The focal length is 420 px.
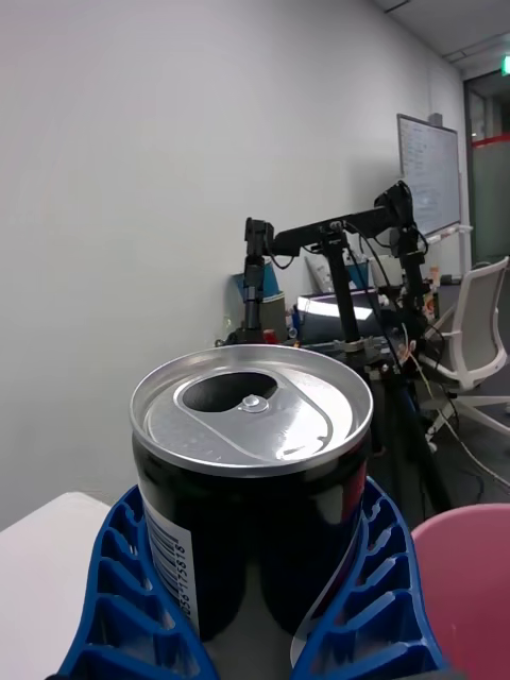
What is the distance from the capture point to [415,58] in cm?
411.5

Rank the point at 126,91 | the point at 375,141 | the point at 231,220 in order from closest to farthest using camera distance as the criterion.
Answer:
the point at 126,91 → the point at 231,220 → the point at 375,141

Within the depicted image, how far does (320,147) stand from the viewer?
266.5 centimetres

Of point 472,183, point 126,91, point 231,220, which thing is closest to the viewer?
point 126,91

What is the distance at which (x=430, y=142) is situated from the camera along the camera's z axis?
347.6 cm

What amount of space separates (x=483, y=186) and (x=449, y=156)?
8.488 feet

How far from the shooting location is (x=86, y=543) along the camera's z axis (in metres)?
0.678

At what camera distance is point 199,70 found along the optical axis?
1.828 m

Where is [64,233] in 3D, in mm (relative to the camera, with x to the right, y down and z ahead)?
(-619, -365, 1371)

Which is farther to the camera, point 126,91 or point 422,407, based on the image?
point 422,407

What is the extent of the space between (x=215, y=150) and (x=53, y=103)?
75.5 cm

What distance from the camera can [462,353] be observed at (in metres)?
2.022

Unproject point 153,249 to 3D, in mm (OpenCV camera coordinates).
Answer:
(-387, -373, 1650)

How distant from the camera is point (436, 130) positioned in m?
3.570

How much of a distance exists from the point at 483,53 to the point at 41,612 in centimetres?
671.3

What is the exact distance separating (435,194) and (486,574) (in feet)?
12.797

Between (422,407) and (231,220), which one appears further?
(422,407)

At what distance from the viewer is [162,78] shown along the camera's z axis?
1672 mm

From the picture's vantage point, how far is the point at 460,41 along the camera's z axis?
4568mm

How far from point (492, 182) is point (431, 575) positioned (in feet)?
23.018

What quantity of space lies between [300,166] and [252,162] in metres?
0.472

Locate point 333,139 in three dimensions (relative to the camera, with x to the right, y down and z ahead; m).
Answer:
(0.551, -1.375, 2.792)

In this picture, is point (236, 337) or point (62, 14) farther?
point (62, 14)
